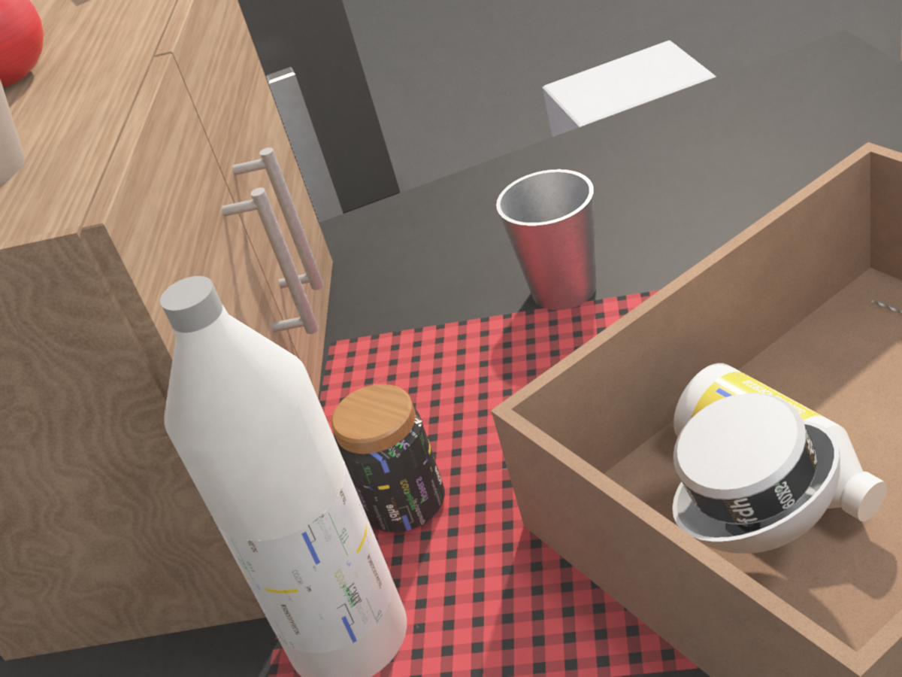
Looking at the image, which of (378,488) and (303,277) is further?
(303,277)

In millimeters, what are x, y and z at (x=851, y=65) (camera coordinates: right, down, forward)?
(442, -301, 1250)

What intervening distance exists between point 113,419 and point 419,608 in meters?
0.257

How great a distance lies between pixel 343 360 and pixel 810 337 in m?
0.414

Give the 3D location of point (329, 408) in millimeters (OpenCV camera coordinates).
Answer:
(-108, 62, 1005)

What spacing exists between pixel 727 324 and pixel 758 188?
0.279 m

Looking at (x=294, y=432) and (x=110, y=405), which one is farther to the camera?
(x=110, y=405)

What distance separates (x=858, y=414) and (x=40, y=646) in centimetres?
64.2

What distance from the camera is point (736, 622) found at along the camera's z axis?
644 millimetres

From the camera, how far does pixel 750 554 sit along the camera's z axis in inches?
30.61

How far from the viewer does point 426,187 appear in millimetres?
1258

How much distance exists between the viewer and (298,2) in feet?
8.392

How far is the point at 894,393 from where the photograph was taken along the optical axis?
860mm

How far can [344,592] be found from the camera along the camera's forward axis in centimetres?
72.5

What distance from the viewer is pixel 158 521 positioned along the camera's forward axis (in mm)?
771

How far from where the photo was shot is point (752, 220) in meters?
1.075

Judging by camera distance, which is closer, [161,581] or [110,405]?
[110,405]
